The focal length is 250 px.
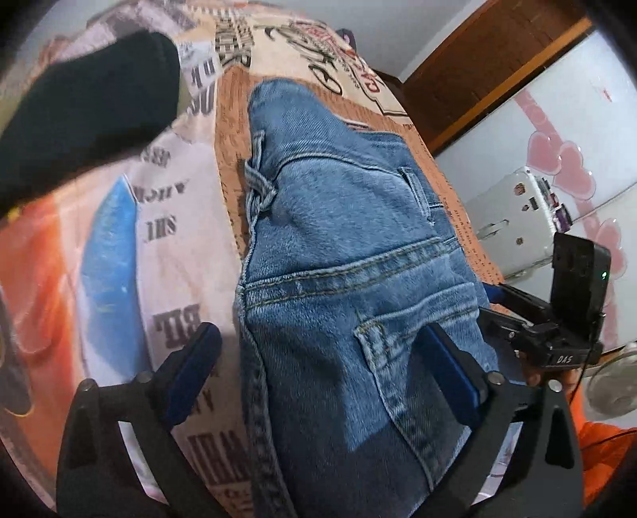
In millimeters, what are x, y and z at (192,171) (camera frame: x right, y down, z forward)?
(-95, -64, 157)

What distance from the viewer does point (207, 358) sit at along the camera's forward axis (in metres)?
0.088

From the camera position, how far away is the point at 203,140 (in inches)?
6.98

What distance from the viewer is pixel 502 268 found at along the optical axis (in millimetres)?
748

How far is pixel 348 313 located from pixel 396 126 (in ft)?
1.317

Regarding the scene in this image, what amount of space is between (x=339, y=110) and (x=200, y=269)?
265mm

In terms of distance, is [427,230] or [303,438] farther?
[427,230]

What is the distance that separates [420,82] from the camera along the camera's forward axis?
1608 mm

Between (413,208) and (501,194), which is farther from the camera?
(501,194)

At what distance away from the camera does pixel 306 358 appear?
8.1 centimetres

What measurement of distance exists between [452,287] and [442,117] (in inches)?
81.74

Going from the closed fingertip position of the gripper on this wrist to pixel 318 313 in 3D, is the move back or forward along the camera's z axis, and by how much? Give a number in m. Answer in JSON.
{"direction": "back", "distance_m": 0.047}

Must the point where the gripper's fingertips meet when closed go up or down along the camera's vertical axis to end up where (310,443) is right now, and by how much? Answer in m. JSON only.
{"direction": "down", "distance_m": 0.033}

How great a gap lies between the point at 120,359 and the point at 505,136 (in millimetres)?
1456

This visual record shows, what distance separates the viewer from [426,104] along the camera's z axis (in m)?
1.644

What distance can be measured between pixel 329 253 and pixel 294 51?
1.142ft

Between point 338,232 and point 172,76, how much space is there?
0.805 feet

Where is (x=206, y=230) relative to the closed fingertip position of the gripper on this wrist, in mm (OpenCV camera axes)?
(-66, -50, 3)

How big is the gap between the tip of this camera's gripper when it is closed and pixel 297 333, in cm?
4.9

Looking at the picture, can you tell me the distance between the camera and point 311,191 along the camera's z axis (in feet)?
0.311

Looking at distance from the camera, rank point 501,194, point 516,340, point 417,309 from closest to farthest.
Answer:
point 417,309 < point 516,340 < point 501,194

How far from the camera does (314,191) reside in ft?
0.311

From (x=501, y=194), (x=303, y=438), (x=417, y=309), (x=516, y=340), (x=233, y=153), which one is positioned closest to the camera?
(x=303, y=438)

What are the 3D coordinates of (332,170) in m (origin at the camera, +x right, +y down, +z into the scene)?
(0.006, -0.037, 0.100)

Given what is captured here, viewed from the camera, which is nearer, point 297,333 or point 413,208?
point 297,333

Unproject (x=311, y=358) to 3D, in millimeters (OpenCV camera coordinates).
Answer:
(-3, 35, 81)

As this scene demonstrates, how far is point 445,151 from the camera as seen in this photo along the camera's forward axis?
1.195 metres
